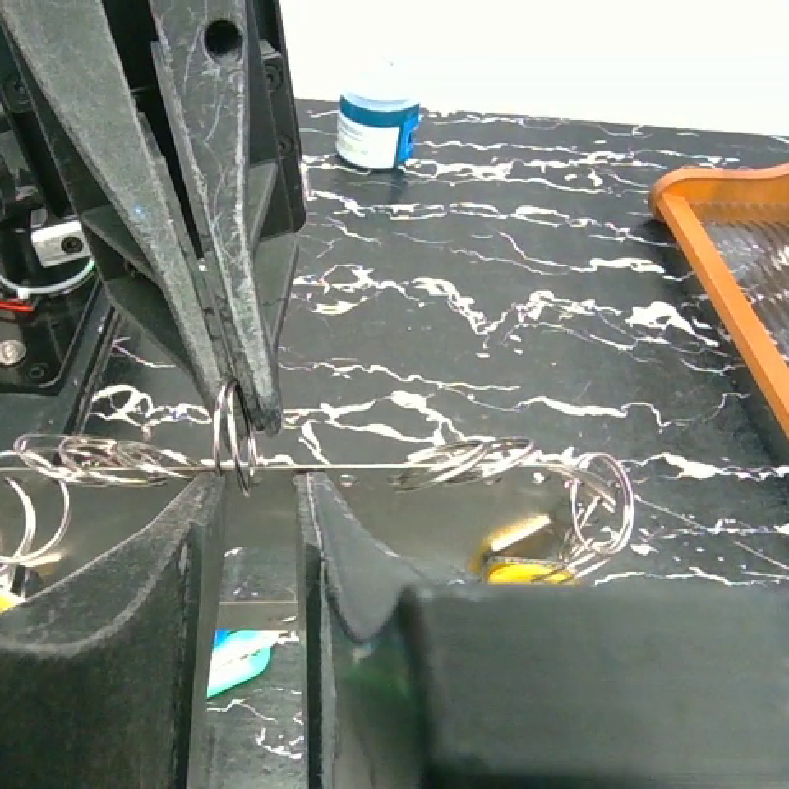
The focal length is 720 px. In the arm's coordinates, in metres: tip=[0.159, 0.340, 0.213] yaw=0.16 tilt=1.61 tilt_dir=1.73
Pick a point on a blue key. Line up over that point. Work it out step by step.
Blue key: pixel (245, 661)
Where the gripper would land: (255, 763)
Error right in the picture ≈ -0.006 m
Error up in the picture ≈ 0.039 m
Picture right, in the arm's axes = (cos(yaw), sin(yaw)) = (cos(0.16), sin(0.16)) = (0.987, 0.159)
Picture up, in the arm's axes = (-sin(yaw), cos(yaw)) = (-0.159, 0.987)
Move = error right × picture right + error up × picture up = -0.006 × (0.987, 0.159) + 0.039 × (-0.159, 0.987) = (-0.012, 0.038) m
Goal = tip + move = (0.159, 0.340) + (-0.012, 0.038) = (0.147, 0.378) m
Distance to move = √((-0.012)² + 0.038²) = 0.040 m
Lined up to begin with (within 0.02 m)? 0.040 ≥ 0.02, so no
